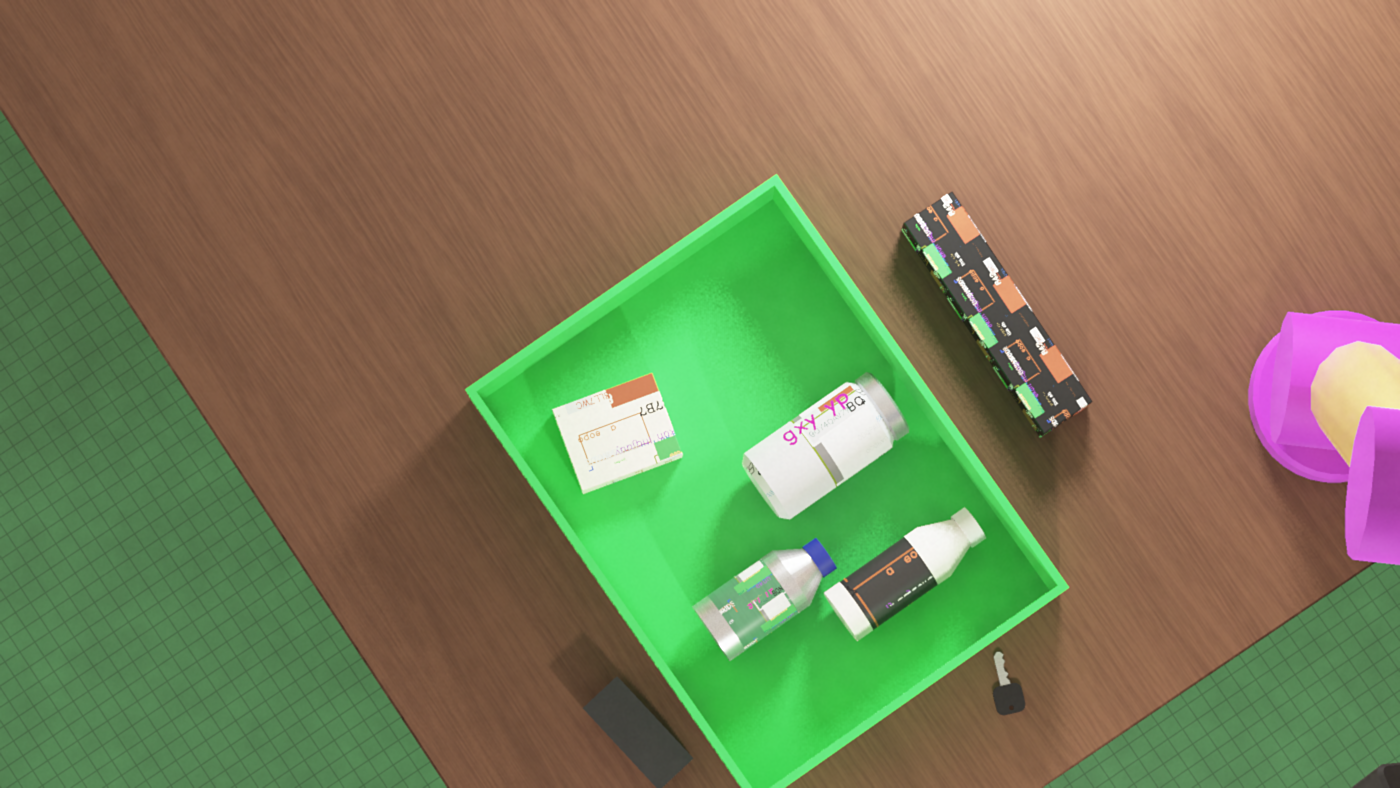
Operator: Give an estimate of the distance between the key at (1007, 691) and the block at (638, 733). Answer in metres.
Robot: 0.30
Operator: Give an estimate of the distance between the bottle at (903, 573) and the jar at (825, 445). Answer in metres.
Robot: 0.12
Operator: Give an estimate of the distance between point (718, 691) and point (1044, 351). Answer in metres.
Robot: 0.38
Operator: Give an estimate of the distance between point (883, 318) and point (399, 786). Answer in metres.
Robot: 1.08
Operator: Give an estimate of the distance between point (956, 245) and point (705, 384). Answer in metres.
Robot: 0.23
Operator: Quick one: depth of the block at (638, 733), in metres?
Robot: 3.14
